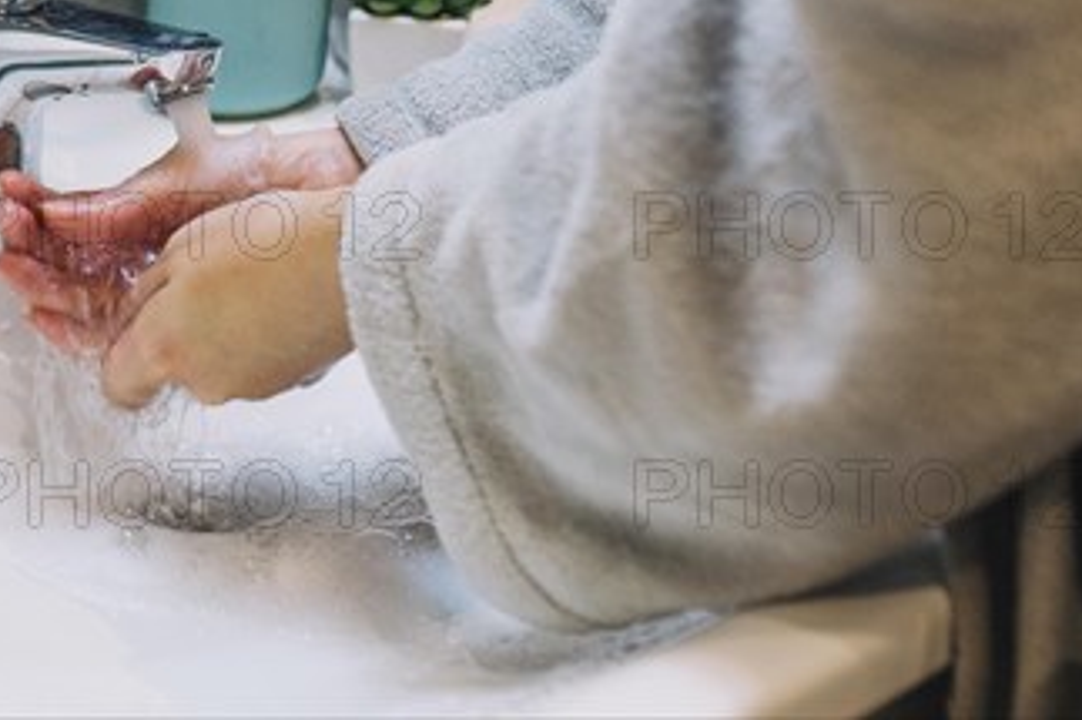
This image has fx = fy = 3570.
The small plant pot — depth in cm? Leave out the unit.
Answer:
143
